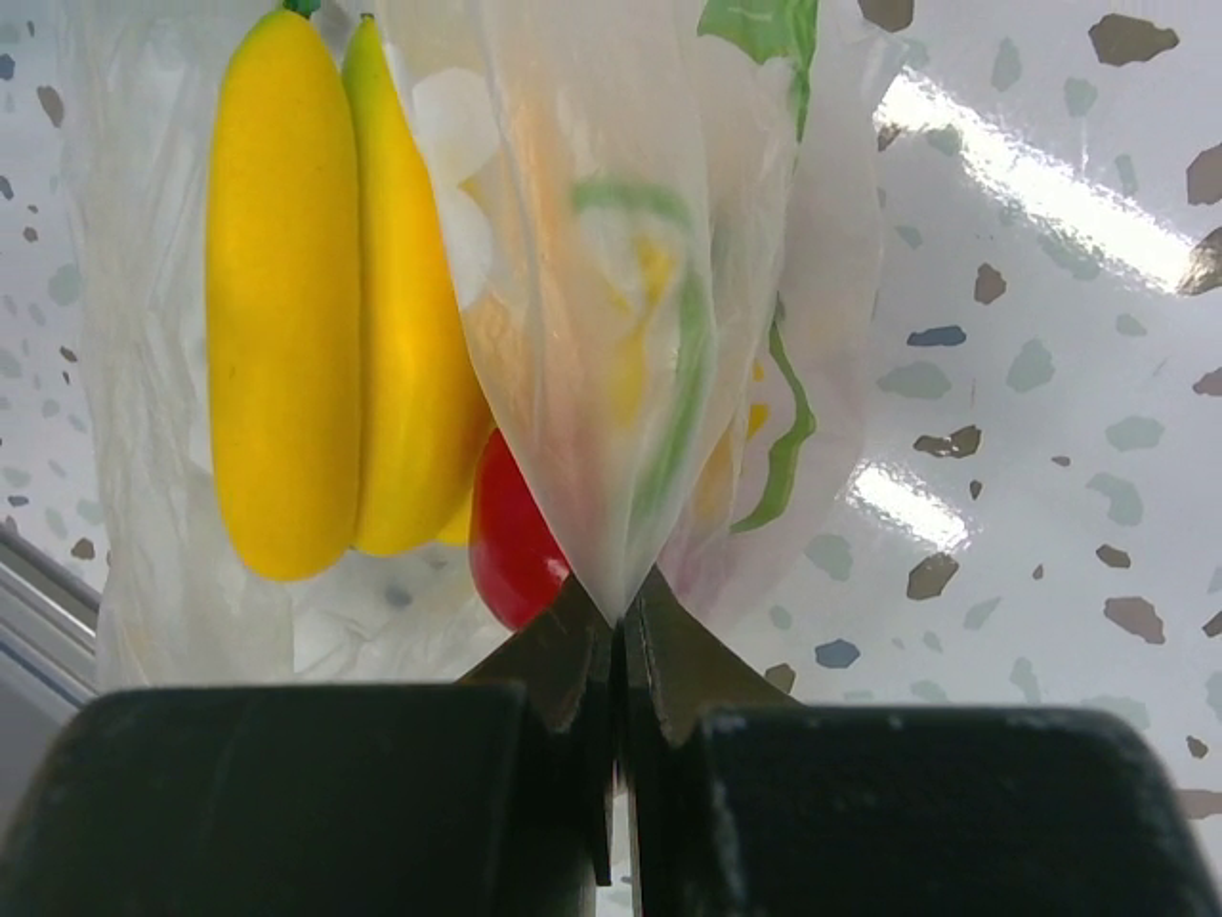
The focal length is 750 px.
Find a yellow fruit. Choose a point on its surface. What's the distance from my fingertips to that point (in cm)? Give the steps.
Where the fingertips would meet: pixel (619, 560), depth ≈ 14.9 cm
Yellow fruit: pixel (281, 272), depth ≈ 17.5 cm
Forward = object depth - fingertip depth = 17.5 - 14.9 = 2.6 cm
Right of the fingertips ≈ -7.9 cm
Down from the fingertips ≈ -6.4 cm
Distance = √(forward² + right² + down²) = √(2.6² + (-7.9)² + (-6.4)²) = 10.5 cm
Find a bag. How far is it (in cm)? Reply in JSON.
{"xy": [652, 172], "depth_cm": 12.0}
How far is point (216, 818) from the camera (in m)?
0.031
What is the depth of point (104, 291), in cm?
32.9
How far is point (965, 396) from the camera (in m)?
0.229
